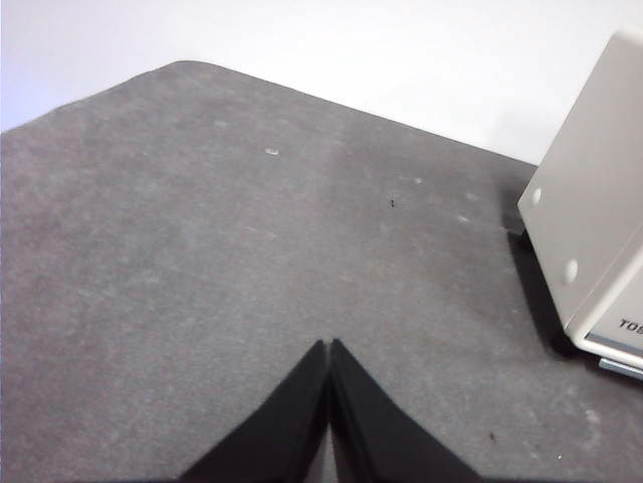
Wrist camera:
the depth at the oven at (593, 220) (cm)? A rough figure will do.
Looks like 32 cm.
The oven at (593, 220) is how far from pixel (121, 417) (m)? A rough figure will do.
Looks like 0.32 m.
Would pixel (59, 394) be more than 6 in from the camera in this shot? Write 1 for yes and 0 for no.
1
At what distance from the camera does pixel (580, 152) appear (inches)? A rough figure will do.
15 in, roughly.
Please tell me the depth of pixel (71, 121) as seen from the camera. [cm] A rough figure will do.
44 cm, roughly.
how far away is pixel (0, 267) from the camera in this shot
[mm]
The camera is 269 mm from pixel (0, 267).
